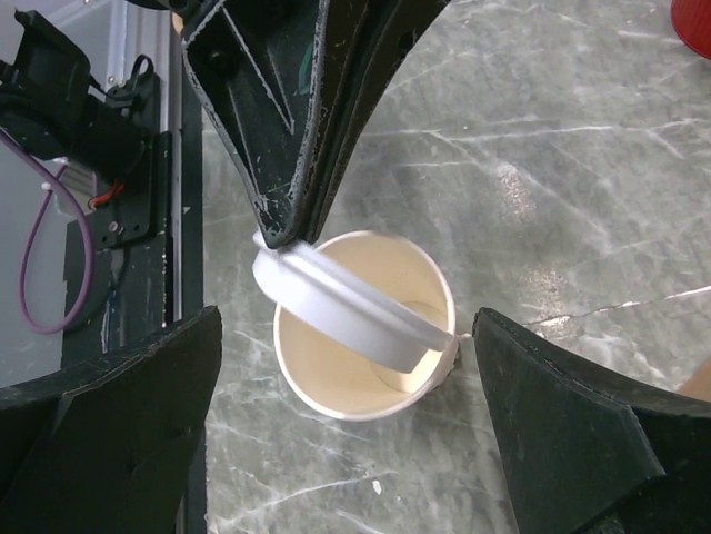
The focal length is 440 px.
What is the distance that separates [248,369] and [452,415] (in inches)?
6.27

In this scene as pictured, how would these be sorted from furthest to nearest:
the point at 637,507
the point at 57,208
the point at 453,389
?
1. the point at 57,208
2. the point at 453,389
3. the point at 637,507

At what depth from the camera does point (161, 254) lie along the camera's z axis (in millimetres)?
402

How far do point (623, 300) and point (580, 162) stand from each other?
0.098 meters

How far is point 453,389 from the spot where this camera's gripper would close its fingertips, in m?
0.162

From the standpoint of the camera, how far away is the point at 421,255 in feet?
0.657

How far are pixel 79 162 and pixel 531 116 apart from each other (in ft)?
1.304

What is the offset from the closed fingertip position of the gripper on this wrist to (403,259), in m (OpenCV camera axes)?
(0.025, -0.021, 0.064)

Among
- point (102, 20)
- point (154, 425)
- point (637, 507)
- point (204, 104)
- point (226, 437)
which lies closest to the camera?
point (637, 507)

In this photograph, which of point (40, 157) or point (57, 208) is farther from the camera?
point (57, 208)

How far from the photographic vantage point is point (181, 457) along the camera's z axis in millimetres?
116

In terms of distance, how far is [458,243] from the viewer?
311 millimetres

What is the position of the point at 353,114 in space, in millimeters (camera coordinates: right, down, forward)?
(-3, -49, 143)

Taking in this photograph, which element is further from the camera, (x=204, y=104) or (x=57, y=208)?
(x=57, y=208)

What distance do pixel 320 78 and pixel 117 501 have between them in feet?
0.389

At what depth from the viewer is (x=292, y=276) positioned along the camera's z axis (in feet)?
0.473

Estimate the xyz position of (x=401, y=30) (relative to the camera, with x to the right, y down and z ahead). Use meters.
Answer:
(0.013, -0.079, 0.147)

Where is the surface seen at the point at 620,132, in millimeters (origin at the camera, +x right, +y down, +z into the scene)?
(174, -89, 294)

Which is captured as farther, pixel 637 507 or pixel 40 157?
pixel 40 157

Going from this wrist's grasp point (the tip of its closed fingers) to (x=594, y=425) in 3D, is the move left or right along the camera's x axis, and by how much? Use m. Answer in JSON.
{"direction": "right", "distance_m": 0.044}

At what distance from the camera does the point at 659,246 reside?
266 millimetres

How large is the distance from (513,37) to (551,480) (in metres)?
0.348

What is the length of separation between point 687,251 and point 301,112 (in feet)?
0.820

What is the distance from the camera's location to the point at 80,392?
0.078 meters

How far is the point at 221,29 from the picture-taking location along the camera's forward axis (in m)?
0.149

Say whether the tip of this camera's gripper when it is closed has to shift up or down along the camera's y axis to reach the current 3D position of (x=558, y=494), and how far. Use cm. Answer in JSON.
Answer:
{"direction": "down", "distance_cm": 2.7}

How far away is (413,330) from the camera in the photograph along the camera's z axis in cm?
14.3
